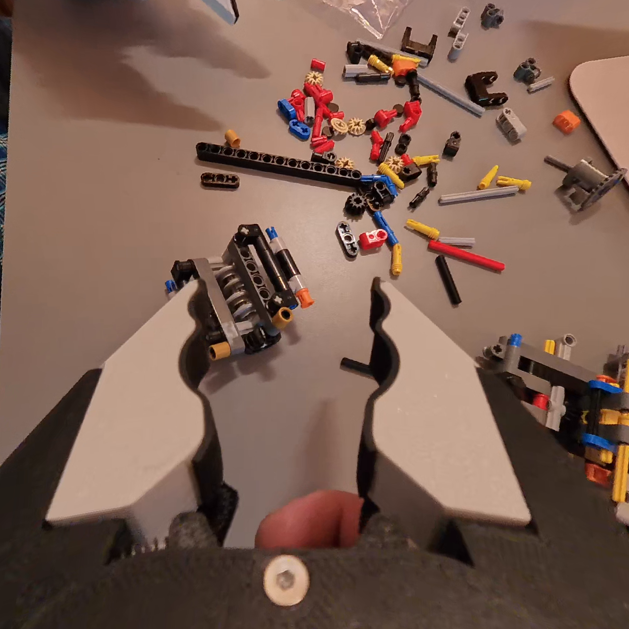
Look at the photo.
Depth to point [609, 339], please. Tell me briefly.
Close to 9.4 inches.

I want to know how far point [117, 426] is from the camera. Tell me briefly.
Somewhere near 2.8 inches.

How far back from the small engine assembly at [244, 291] is the tabletop at [93, 169] along the optical axis? Tell me briefly.
The tabletop at [93, 169] is farther by 1.2 inches.

How far away does the grey table at [93, 208] sit from the point where this was shot? Tell me briefly.
It's 8.4 inches away.

